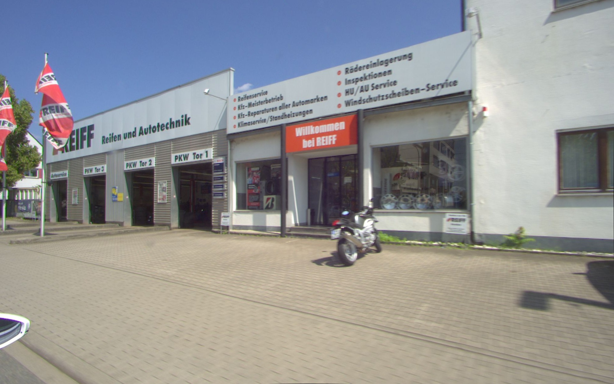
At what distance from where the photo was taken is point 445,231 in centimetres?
868

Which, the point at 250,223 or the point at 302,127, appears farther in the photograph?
the point at 250,223

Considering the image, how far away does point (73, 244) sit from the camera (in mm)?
10171

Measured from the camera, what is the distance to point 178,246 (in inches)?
373

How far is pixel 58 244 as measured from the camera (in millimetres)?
10243

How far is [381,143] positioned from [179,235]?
27.2ft

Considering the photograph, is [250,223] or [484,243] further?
[250,223]

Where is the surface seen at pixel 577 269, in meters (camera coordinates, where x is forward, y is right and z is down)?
(5.77, 4.96, 1.27)

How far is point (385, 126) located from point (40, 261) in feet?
31.9

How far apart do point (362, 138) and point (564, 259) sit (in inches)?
221

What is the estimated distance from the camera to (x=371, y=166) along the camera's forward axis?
9.97m

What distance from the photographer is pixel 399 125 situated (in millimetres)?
9453

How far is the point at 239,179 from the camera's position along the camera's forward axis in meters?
13.5

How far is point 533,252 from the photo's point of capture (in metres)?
7.14

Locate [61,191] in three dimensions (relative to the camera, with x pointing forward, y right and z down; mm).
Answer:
(24617, -19278, -463)

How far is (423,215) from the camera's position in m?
9.02

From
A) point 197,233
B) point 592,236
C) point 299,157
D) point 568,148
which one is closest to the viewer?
point 592,236

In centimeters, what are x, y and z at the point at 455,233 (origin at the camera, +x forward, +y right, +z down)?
(804, 378, 88)

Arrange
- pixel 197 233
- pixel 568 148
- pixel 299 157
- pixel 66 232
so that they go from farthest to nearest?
pixel 66 232 > pixel 197 233 > pixel 299 157 > pixel 568 148

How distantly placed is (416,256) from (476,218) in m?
2.30

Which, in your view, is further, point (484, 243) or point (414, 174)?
point (414, 174)

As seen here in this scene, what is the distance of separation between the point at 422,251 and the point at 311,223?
5.09m

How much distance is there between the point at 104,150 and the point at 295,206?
14463mm
